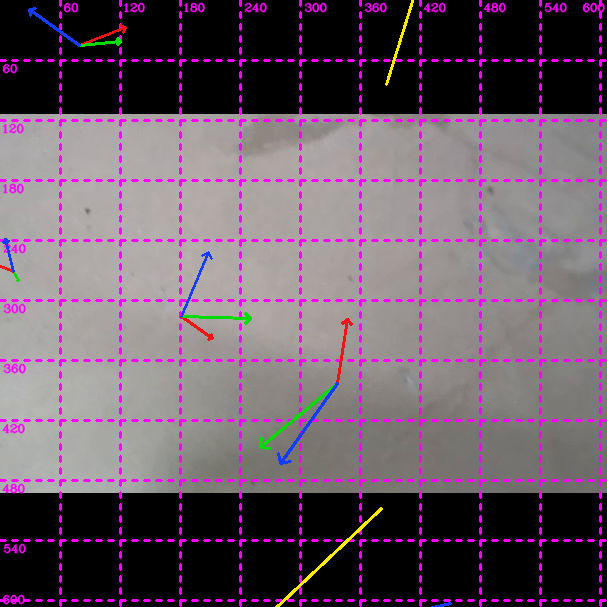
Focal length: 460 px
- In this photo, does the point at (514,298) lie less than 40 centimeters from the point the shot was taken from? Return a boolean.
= true
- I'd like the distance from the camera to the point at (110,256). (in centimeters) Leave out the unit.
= 15.0
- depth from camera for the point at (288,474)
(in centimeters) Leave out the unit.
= 13.2
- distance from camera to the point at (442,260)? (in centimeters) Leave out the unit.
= 15.0
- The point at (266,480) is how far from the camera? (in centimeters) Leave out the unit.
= 13.2
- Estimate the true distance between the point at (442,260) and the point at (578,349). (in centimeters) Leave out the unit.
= 4.2
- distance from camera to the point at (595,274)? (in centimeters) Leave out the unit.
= 14.9
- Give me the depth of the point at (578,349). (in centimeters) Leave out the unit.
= 14.4
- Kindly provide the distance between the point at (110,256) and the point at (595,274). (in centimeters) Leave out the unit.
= 14.4
